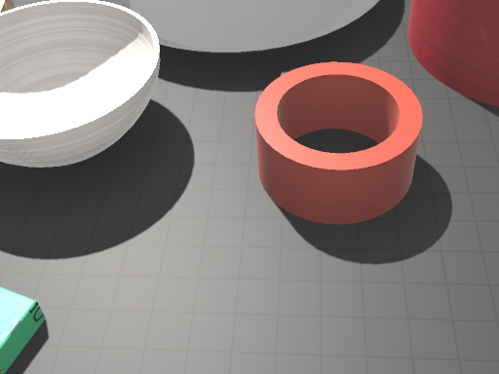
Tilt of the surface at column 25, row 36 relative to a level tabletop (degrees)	66
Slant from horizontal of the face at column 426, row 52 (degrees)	89
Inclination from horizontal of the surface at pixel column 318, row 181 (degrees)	90
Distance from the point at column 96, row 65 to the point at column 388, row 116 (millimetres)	226
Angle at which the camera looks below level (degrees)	46
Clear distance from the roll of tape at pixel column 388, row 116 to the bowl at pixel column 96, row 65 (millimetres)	70
